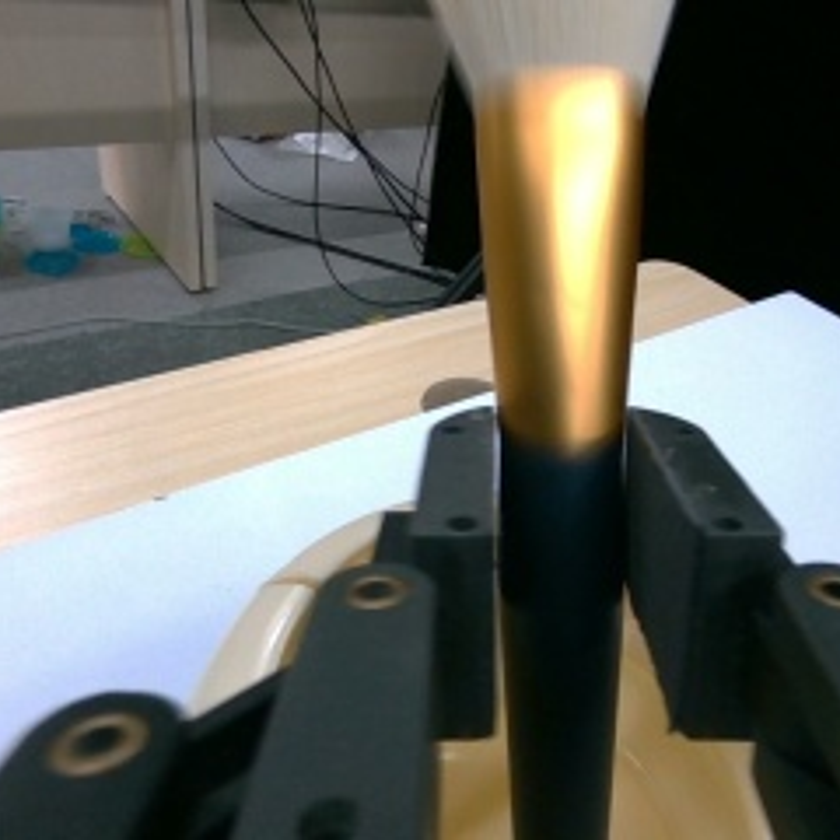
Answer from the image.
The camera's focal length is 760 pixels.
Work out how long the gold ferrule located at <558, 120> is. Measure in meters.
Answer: 0.043 meters or so.
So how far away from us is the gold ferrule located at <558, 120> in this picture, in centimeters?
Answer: 8.4 centimeters from the camera.
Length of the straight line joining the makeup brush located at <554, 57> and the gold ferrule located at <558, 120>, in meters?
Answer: Roughly 0.008 meters in a straight line.
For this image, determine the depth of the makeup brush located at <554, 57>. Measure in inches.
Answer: Close to 3.4 inches.
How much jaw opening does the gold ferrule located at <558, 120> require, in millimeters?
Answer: About 18 millimeters, judging by the image.
